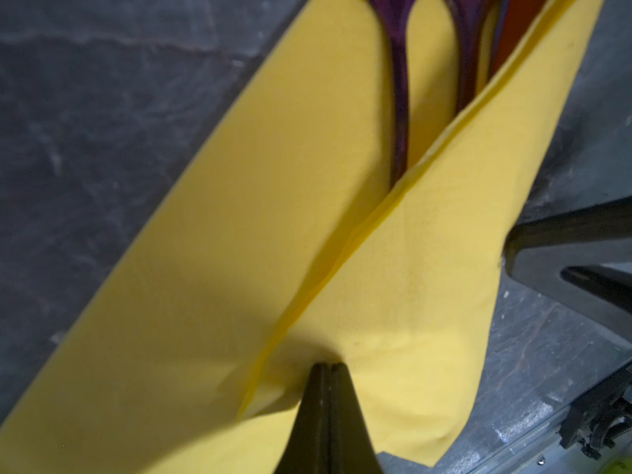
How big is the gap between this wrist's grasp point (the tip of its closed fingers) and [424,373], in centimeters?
4.2

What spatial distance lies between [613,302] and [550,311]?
0.076m

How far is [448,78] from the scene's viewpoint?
0.205 ft

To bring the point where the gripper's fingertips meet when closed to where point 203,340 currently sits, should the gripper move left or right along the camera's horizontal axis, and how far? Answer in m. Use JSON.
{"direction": "left", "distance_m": 0.034}

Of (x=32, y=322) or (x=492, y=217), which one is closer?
(x=32, y=322)

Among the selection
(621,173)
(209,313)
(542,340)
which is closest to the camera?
(209,313)

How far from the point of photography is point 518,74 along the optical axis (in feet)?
0.210

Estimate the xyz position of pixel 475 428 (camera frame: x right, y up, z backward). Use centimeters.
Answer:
(10.8, -12.1, -17.7)

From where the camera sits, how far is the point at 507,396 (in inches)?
6.90

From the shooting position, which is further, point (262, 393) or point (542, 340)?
point (542, 340)

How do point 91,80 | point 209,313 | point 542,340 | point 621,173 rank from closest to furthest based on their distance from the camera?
point 91,80 < point 209,313 < point 621,173 < point 542,340

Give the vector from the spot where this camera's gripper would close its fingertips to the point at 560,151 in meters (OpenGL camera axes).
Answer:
(0.090, 0.079, 0.000)

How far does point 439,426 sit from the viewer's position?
0.431 feet

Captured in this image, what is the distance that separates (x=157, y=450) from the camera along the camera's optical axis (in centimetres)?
8.3

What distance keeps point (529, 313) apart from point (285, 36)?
0.551 feet

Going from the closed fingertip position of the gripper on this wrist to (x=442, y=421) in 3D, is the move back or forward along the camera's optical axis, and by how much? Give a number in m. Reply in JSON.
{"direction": "forward", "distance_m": 0.035}

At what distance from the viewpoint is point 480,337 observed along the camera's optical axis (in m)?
0.114

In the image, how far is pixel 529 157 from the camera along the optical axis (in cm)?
7.9

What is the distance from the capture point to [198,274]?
6.6cm

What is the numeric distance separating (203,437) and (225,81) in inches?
3.79

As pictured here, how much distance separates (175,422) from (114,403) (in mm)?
18

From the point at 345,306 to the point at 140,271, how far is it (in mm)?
54

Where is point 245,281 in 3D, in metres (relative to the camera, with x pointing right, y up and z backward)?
(-0.018, -0.011, -0.070)

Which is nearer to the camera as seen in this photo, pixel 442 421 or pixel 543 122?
pixel 543 122

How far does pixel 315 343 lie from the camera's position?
8.4 cm

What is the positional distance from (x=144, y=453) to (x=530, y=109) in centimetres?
14.4

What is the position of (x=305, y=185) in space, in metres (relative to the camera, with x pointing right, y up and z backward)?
(-0.002, 0.012, -0.065)
